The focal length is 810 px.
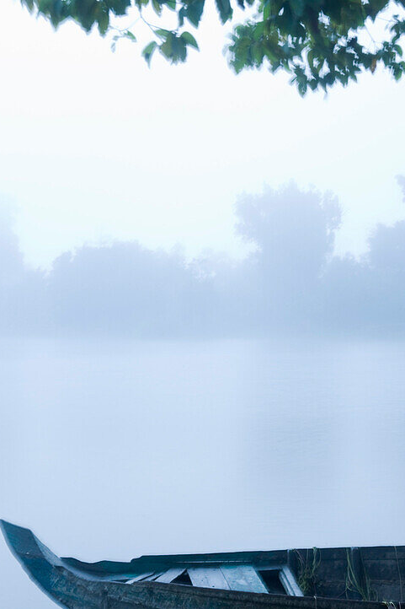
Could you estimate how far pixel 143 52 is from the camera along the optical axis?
3616 millimetres

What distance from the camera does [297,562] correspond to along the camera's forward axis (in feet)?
18.3

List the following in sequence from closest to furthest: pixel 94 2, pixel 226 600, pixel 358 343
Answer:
1. pixel 94 2
2. pixel 226 600
3. pixel 358 343

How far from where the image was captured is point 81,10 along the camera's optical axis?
351 cm

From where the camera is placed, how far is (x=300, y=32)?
3.79m

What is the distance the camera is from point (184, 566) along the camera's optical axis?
18.4 ft

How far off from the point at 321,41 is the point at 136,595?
3400 mm

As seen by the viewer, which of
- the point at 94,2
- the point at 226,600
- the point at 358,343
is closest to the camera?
the point at 94,2

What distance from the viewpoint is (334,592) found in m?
5.53

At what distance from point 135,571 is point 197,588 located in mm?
799

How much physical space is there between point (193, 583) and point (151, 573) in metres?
0.36

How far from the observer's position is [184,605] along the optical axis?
16.2 ft

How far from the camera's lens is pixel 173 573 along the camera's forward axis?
547cm

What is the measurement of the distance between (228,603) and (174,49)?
126 inches

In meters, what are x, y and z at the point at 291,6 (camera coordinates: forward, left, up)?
(3.53, -0.39, 1.31)

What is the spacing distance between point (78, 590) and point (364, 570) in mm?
1911

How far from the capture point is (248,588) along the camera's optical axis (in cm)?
517

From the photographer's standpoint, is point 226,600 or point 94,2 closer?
point 94,2

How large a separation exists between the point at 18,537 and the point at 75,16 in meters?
3.26

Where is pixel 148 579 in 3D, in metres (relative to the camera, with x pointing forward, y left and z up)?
(5.38, 0.35, -1.80)

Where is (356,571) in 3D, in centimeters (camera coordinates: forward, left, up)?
(550, -104, -180)
